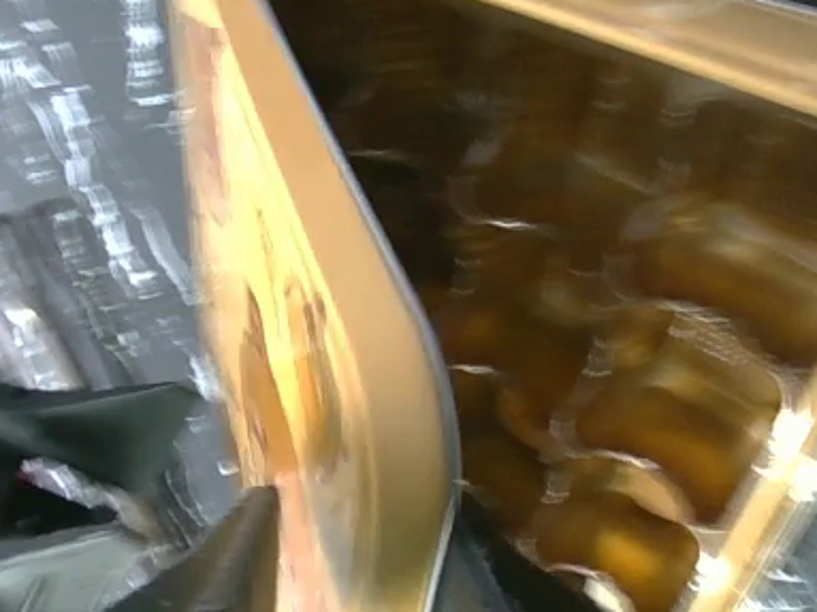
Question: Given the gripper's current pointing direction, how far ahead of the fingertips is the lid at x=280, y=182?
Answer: About 0.029 m, forward only.

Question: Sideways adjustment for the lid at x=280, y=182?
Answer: Should be 0.012 m to the left.

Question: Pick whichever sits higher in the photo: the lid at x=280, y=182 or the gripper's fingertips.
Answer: The lid at x=280, y=182 is higher in the photo.

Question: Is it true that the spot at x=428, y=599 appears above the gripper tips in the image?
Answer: No.

